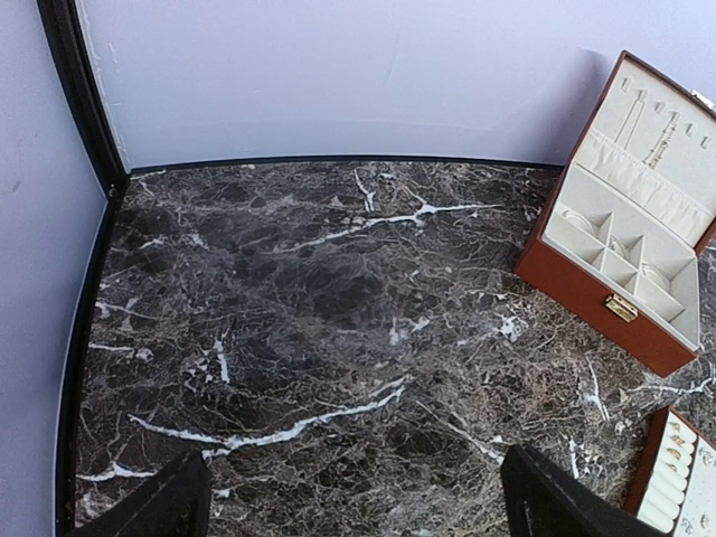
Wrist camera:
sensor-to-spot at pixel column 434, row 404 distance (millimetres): 298
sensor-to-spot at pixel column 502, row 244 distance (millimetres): 410
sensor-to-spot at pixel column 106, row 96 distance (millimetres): 357
